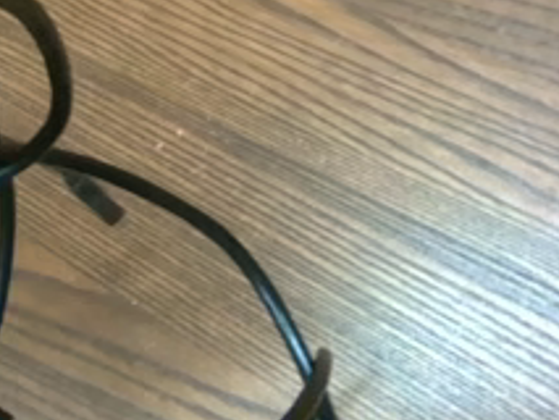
[request] Find the distance between the point at column 22, row 418 and the camera.
(A) 53.5 cm (B) 26.4 cm (C) 37.6 cm (D) 18.5 cm
[reply] C
[request] I want to know how far the point at column 11, row 106 is from the point at column 22, row 418.
(A) 32.5 cm (B) 15.4 cm (C) 7.3 cm
[reply] B
[request] does the point at column 11, row 106 sit further than 20 cm away from the lens
(A) No (B) Yes
[reply] B
[request] How far does the camera sit from the point at column 476, row 326?
(A) 73.3 cm (B) 149.2 cm (C) 36.0 cm
[reply] C
[request] I need to know if the point at column 90, row 282 is closer than 81 cm to the camera.
(A) No (B) Yes
[reply] B
[request] Straight-line distance, the point at column 347, row 119 to the point at column 90, row 282?
(A) 7.8 cm (B) 13.4 cm
[reply] B
[request] At what distance from the camera does the point at column 347, row 119 appear?
(A) 11.5 cm (B) 6.2 cm (C) 38.6 cm (D) 21.0 cm
[reply] C
[request] please estimate depth for the point at column 447, row 326
(A) 36.1 cm (B) 91.9 cm (C) 57.6 cm
[reply] A
